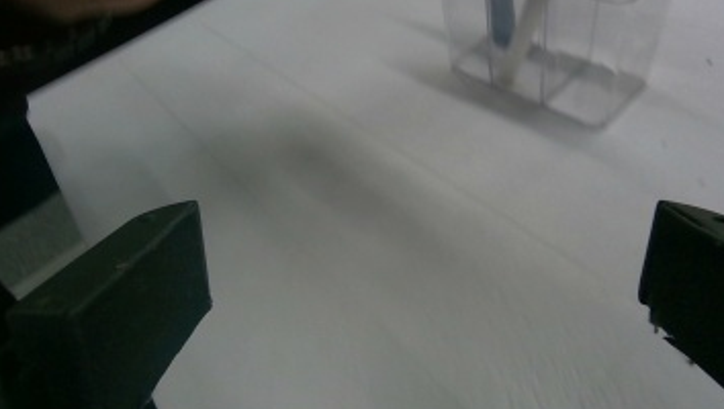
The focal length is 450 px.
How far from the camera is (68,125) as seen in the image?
42.8 centimetres

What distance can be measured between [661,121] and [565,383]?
0.567ft

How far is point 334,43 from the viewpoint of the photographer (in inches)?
16.03

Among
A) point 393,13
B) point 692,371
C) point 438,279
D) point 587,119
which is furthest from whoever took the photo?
point 393,13

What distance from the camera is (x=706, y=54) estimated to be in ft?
0.93

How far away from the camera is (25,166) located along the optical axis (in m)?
0.40

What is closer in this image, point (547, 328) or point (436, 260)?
point (547, 328)

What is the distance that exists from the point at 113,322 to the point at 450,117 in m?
0.27

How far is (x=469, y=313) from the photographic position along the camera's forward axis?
21.8 centimetres

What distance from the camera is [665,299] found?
8.4cm

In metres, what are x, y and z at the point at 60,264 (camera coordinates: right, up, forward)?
(-0.208, -0.042, 0.316)

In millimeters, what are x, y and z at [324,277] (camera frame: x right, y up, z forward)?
(-21, -41, 253)

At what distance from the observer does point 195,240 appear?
0.289 feet

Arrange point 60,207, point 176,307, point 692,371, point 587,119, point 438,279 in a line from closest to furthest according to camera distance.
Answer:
point 176,307 → point 692,371 → point 438,279 → point 587,119 → point 60,207

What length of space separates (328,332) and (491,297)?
85 millimetres

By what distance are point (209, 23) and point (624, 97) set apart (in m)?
0.43

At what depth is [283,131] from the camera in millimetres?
344

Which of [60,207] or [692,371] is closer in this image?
[692,371]

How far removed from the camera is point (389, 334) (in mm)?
223

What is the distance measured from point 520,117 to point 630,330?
150 mm

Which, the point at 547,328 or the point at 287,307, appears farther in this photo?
the point at 287,307

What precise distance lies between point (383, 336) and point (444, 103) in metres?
0.18

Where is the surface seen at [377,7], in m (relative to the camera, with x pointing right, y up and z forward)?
(0.016, 0.195, 0.431)
